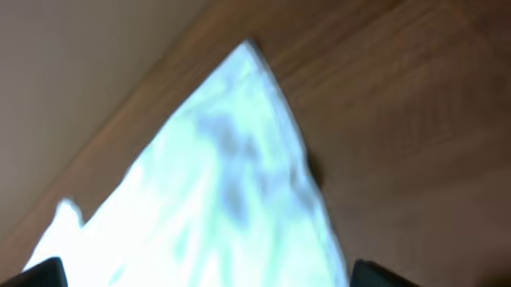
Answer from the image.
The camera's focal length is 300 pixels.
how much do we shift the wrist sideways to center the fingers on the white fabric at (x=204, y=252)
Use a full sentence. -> With respect to the gripper tips, the lateral displacement of the white fabric at (x=204, y=252) is 0.5 in to the left.
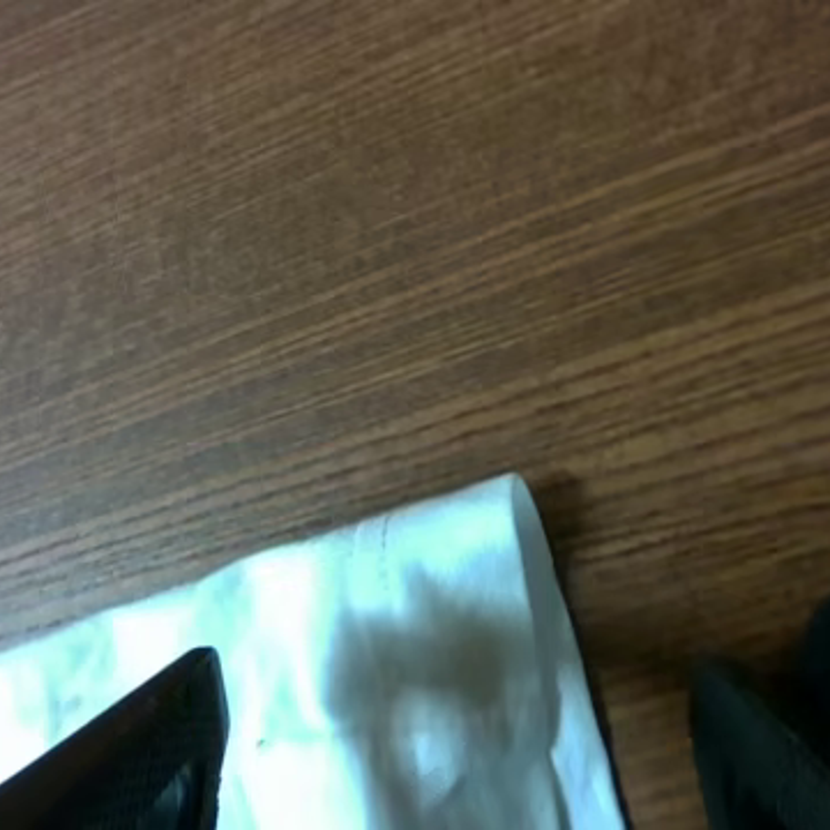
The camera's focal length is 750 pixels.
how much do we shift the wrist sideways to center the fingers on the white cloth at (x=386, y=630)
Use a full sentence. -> With respect to the gripper tips, the lateral displacement of the white cloth at (x=386, y=630) is 0.5 in to the left.
